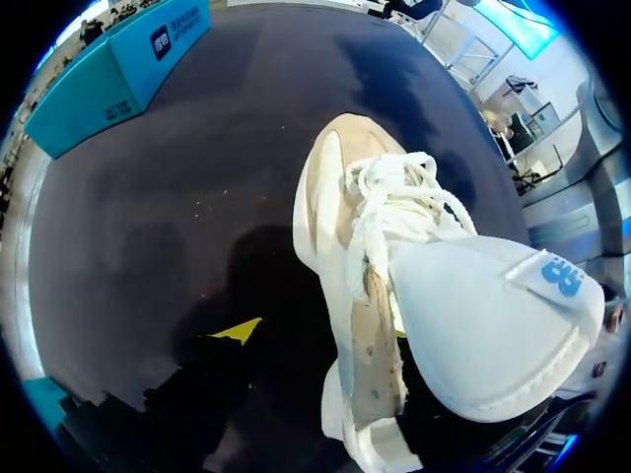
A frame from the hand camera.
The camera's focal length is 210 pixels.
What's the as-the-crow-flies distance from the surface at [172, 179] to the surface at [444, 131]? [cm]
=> 36.3 cm.
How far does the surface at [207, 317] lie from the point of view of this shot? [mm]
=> 143 mm.
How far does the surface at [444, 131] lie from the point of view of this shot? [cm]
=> 24.2 cm.
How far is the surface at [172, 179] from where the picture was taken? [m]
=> 0.161 m.
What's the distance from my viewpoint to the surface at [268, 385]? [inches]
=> 5.4 in.
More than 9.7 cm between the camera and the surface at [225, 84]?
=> Yes.
